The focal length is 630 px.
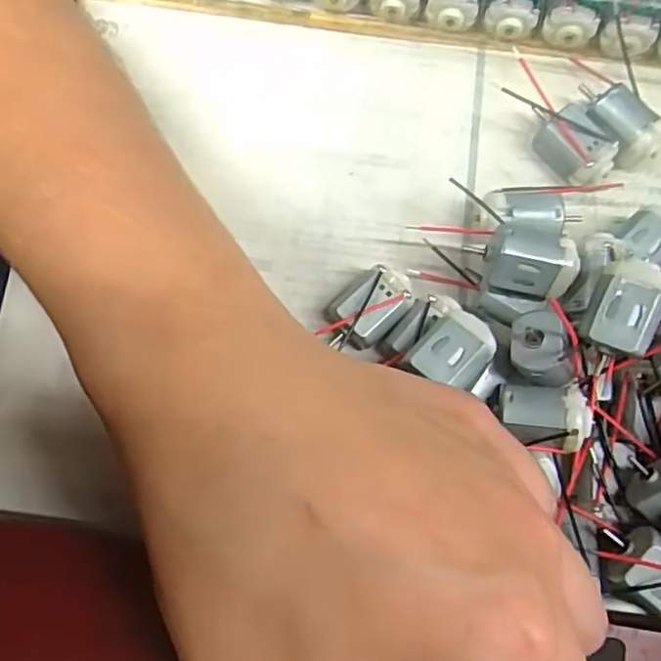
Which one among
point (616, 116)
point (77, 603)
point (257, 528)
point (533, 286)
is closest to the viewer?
point (257, 528)

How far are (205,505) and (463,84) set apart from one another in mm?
191

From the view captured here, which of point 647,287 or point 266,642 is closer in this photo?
point 266,642

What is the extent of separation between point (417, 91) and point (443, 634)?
19.5cm

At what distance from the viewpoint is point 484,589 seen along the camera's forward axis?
0.11 m

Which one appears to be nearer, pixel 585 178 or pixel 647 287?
pixel 647 287

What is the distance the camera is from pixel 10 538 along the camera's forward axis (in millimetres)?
179

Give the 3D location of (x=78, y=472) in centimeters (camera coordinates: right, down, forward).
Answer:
(-8.4, 4.8, 21.0)

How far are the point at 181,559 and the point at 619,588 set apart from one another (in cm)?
12.8

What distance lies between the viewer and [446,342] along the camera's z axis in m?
0.19

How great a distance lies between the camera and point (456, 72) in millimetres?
241

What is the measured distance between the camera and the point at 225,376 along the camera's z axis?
128 mm

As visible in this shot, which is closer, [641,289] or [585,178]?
[641,289]

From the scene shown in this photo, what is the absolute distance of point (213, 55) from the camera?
24.3 centimetres

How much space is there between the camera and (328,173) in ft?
0.77

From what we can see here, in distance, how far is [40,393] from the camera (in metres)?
0.21

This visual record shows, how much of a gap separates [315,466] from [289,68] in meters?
0.17

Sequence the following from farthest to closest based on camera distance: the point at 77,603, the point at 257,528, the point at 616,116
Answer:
the point at 616,116
the point at 77,603
the point at 257,528

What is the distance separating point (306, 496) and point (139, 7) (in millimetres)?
214

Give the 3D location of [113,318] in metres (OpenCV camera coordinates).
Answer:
(-0.045, -0.003, 0.130)

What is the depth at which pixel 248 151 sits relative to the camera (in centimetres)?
23.7

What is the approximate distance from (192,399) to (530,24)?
0.20m

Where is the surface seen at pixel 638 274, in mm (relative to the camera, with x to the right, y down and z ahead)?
(88, -16, 179)
